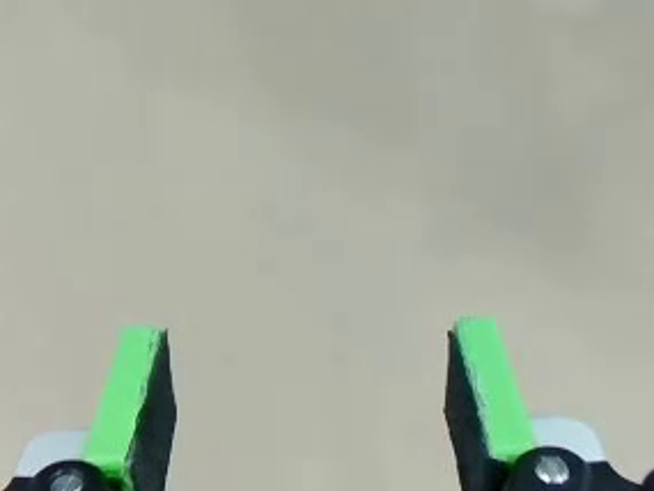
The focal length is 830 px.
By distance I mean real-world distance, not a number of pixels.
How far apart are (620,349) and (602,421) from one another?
1.50 inches

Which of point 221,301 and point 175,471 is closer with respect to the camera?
point 175,471

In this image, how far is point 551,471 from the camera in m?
0.104

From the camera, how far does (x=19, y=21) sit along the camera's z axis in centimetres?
43.3

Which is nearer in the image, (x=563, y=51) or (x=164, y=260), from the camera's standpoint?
(x=164, y=260)

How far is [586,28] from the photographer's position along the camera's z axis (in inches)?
19.07

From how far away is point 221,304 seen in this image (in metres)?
0.364

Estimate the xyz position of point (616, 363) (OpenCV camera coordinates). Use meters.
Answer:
(0.134, 0.057, 0.372)

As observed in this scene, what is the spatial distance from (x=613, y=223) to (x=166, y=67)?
0.813ft

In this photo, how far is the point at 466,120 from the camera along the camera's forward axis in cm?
43.4

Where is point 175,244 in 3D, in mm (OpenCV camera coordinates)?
(-69, 0, 376)

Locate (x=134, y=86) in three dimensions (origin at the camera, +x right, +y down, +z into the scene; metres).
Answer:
(-0.100, -0.082, 0.419)

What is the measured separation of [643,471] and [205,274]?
215mm

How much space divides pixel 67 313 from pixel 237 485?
0.105 meters

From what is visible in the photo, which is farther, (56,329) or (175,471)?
(56,329)

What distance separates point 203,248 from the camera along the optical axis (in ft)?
1.236

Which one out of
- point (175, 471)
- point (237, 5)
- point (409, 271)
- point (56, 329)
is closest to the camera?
point (175, 471)

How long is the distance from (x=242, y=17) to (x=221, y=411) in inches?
8.96

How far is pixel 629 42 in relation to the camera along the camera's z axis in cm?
48.5

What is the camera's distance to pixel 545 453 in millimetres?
107

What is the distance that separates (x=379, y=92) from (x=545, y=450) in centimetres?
34.7

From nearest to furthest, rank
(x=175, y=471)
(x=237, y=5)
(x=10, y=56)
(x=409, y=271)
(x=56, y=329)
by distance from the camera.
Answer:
(x=175, y=471), (x=56, y=329), (x=409, y=271), (x=10, y=56), (x=237, y=5)

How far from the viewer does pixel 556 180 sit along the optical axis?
422mm
